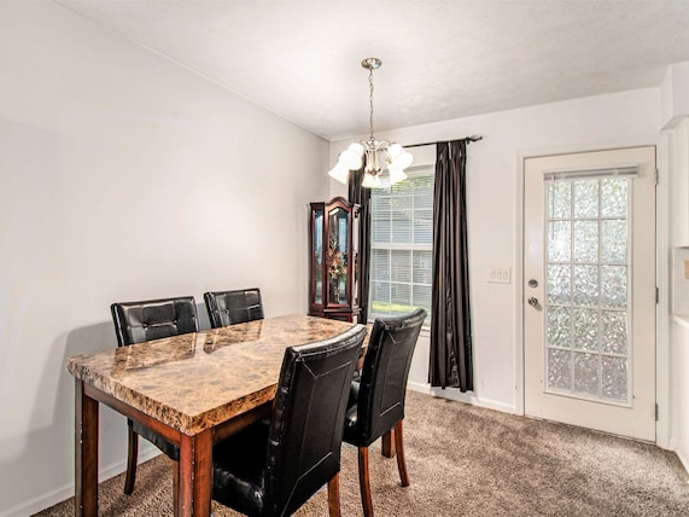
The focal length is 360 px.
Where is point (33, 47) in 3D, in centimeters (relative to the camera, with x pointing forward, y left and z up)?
(178, 154, 104)

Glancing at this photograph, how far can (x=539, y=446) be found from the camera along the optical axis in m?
2.50

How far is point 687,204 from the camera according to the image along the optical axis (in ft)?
7.70

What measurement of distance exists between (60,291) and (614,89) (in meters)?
3.85

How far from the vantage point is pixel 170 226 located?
94.6 inches

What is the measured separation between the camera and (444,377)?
3.22 m

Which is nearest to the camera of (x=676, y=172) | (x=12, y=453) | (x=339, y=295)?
(x=12, y=453)

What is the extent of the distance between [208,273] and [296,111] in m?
1.63

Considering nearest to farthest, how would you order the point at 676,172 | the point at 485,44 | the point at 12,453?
the point at 12,453 < the point at 485,44 < the point at 676,172

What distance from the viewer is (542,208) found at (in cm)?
296

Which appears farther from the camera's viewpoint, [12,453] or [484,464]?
[484,464]

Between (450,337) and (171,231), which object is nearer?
(171,231)

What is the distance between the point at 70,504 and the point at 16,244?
135 cm

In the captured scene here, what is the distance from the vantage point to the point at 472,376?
3.18 m

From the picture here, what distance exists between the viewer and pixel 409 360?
197 cm

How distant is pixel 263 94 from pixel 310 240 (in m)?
1.35

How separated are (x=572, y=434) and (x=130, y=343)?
3066 mm

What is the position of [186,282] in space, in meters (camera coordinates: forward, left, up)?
(2.50, 1.10, -0.16)

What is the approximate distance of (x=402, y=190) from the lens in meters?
3.70

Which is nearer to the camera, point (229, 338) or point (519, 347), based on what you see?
point (229, 338)

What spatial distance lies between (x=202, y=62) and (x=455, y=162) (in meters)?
2.18

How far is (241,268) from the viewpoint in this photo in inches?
116

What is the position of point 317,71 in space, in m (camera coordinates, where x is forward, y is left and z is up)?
(2.46, 0.18, 1.28)
